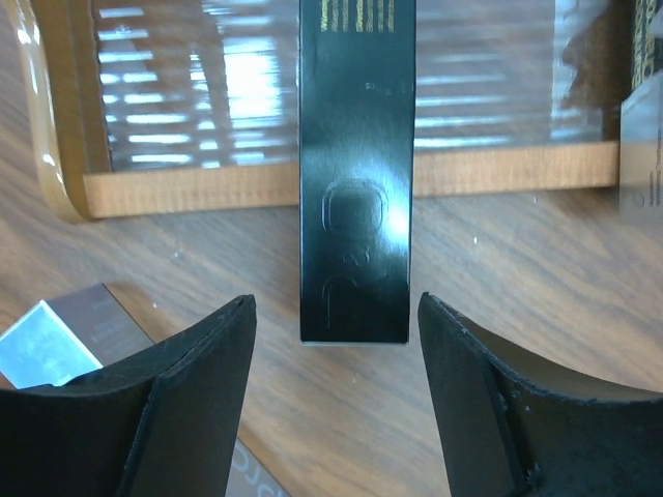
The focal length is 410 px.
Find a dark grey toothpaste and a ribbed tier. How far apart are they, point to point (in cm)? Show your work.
Dark grey toothpaste: at (357, 176), depth ≈ 13.9 cm
Ribbed tier: at (208, 104), depth ≈ 20.3 cm
Offset across the image ≈ 8.7 cm
Depth offset = 20.3 − 13.9 = 6.4 cm
Distance = √(offset across the image² + depth offset²) = √(8.7² + 6.4²) = 10.8 cm
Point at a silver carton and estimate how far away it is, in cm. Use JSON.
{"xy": [47, 335], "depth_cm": 17.6}
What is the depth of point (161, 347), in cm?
9.6
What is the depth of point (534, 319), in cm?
22.1
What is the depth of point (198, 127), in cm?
20.4
